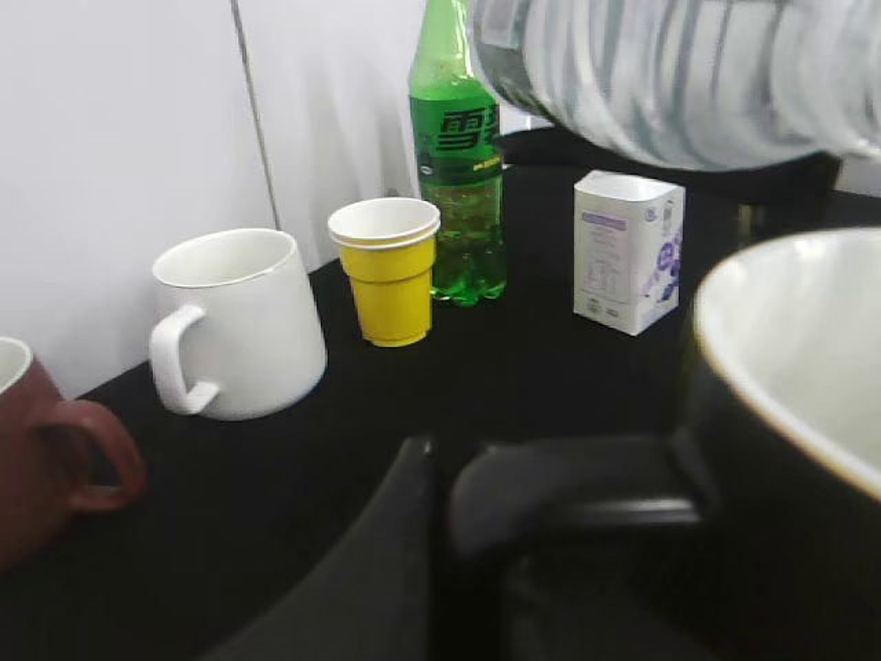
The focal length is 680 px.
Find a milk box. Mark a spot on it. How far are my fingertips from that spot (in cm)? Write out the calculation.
Where the fingertips would meet: at (453, 486), depth ≈ 12.0 cm
Milk box: at (628, 216), depth ≈ 40.6 cm
Ahead = object depth - fingertip depth = 40.6 - 12.0 = 28.6 cm
Right of the fingertips ≈ 11.0 cm
Down from the fingertips ≈ -8.6 cm
Distance = √(ahead² + right² + down²) = √(28.6² + 11.0² + (-8.6)²) = 31.8 cm
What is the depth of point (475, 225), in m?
0.476
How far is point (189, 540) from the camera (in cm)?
30.7
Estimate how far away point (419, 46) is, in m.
0.451
